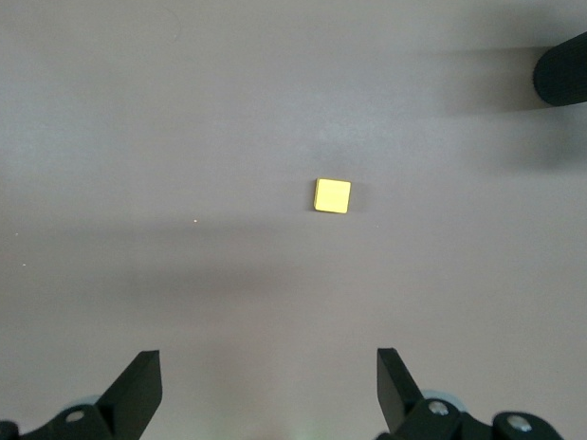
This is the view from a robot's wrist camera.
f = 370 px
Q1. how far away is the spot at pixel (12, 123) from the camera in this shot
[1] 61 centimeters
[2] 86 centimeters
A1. 1

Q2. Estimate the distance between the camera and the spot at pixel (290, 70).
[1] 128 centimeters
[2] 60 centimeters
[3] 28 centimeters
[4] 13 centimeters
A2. 2

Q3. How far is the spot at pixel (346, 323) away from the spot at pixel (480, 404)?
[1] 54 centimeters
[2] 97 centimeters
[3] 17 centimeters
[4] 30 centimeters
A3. 4

